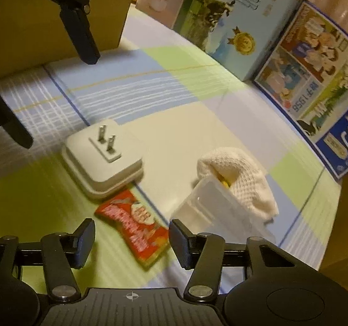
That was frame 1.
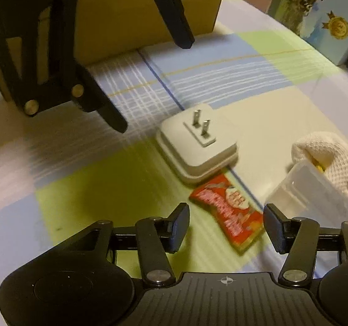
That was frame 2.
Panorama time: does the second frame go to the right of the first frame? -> No.
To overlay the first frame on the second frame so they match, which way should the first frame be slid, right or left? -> Right.
